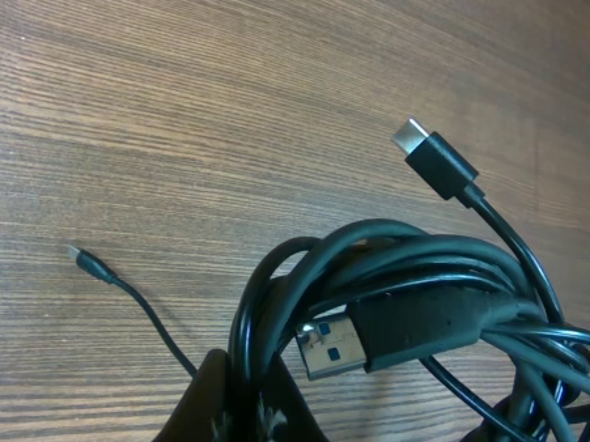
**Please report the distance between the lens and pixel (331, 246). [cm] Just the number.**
10.4

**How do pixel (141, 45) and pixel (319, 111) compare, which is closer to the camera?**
pixel (141, 45)

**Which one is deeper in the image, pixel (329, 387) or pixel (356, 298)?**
pixel (329, 387)

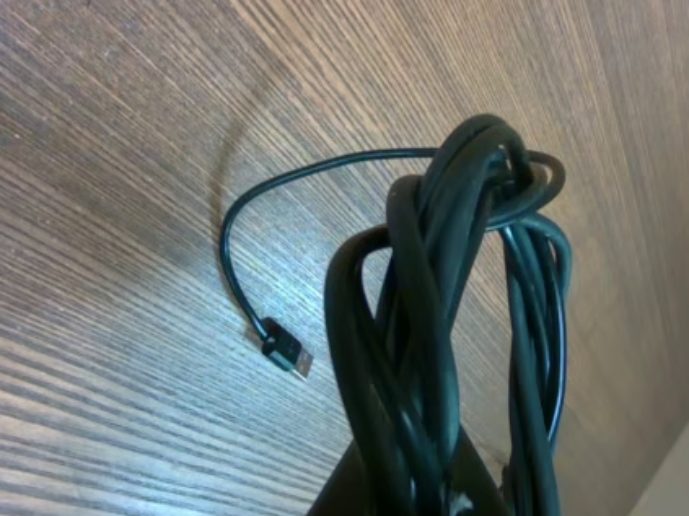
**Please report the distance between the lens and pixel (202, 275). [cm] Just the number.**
20.7

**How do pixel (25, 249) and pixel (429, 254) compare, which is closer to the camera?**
pixel (429, 254)

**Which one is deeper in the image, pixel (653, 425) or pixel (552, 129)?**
pixel (653, 425)

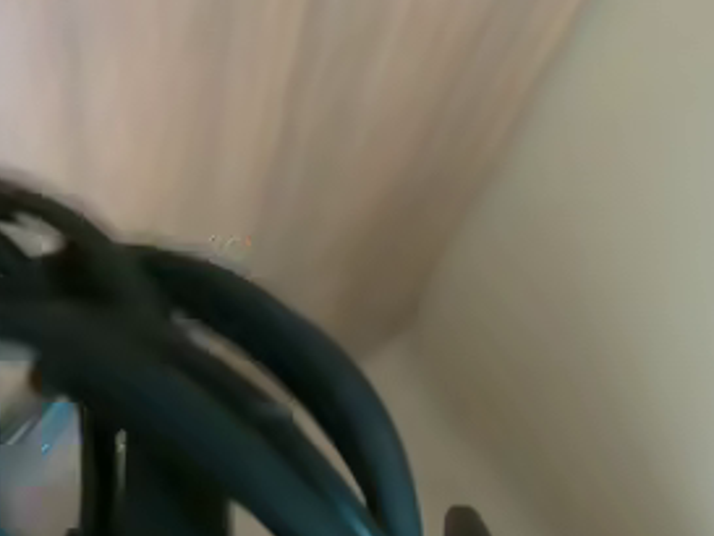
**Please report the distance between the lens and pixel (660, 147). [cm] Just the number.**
52.7

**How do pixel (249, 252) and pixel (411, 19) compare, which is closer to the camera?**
pixel (411, 19)

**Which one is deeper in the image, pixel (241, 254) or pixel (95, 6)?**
pixel (241, 254)

